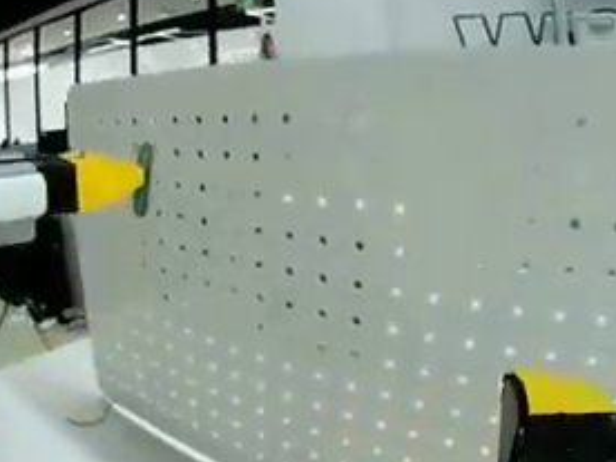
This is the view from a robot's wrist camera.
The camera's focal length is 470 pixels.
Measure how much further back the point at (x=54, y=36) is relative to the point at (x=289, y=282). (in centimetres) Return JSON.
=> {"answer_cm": 422.3}
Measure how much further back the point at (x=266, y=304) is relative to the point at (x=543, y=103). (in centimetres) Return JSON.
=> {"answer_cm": 12.4}
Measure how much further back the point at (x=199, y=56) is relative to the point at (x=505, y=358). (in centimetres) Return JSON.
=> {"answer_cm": 365.1}
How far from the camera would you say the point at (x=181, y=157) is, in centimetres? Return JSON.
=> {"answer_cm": 35.4}
